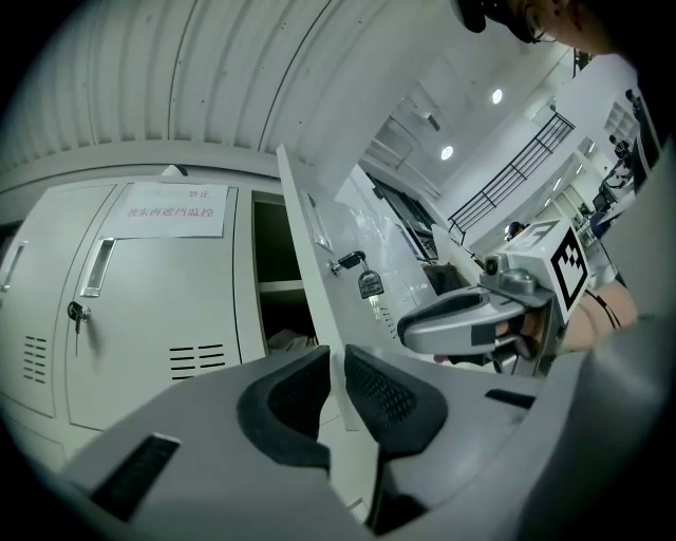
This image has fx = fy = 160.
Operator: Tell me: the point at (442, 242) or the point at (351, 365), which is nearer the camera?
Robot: point at (351, 365)
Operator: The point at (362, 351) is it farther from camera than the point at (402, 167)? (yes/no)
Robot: No.
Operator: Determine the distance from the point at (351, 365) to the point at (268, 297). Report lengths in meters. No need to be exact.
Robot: 0.26
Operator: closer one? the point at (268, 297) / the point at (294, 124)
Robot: point at (268, 297)
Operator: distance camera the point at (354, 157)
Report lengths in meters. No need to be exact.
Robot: 1.19
